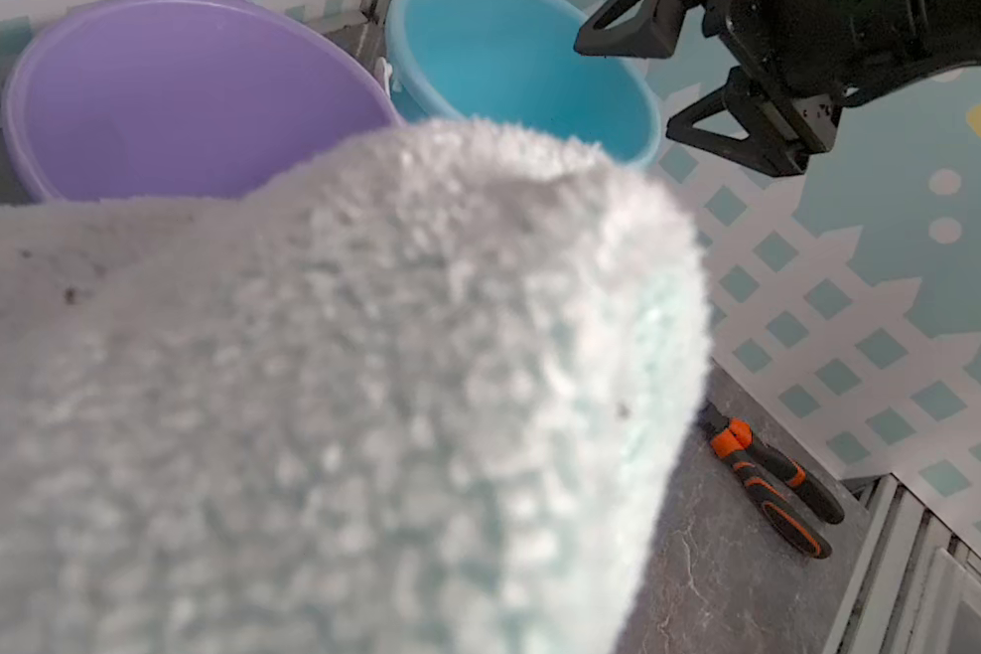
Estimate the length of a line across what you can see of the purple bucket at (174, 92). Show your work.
Real size ≈ 21.4 cm
Edge pixels: (2, 99), (382, 91)
Apparent size = √((382 - 2)² + (99 - 91)²) = 380 px
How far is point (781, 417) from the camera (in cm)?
70.3
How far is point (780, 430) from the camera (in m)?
0.650
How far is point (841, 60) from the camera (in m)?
0.296
